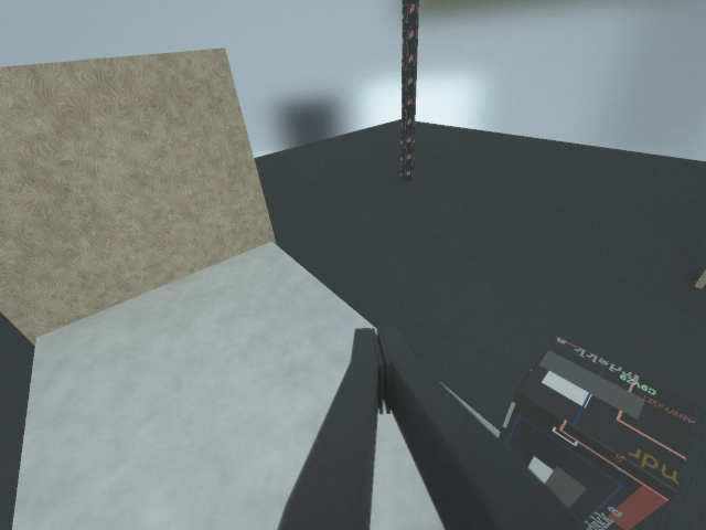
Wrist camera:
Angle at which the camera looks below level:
35 deg
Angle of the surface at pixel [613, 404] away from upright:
90 deg
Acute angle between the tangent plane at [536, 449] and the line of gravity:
0 deg
